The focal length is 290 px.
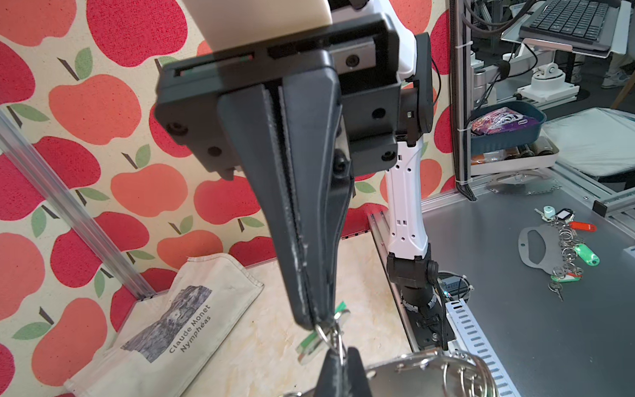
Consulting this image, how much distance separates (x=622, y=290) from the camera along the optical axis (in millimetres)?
467

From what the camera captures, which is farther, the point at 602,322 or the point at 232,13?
the point at 602,322

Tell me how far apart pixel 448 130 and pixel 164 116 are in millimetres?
778

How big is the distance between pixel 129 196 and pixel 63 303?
26.8 centimetres

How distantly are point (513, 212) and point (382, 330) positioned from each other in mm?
450

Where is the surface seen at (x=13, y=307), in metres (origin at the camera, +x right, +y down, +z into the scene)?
(-0.613, 0.207, 0.636)

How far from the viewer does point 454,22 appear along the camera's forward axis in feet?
1.997

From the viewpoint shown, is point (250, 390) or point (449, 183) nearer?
point (250, 390)

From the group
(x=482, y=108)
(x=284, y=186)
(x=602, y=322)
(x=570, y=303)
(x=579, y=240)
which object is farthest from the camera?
(x=482, y=108)

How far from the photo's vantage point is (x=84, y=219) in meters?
0.798

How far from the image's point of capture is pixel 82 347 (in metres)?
0.736

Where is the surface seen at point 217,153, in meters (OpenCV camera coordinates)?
(-0.047, -0.020, 0.141)

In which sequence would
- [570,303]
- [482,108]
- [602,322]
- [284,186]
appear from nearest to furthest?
1. [284,186]
2. [602,322]
3. [570,303]
4. [482,108]

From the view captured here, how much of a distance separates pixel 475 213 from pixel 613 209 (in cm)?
28.4

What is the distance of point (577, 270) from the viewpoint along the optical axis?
0.517 m

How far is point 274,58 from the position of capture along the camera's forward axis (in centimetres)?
11.8

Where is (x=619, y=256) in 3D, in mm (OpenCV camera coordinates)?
(600, 107, 515)

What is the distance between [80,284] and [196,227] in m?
0.290

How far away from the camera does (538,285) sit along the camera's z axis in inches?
20.61

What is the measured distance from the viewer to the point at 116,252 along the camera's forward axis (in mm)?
863

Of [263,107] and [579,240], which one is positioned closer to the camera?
[263,107]

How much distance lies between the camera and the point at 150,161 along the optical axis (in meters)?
0.749

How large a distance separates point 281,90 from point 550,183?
35.86 inches
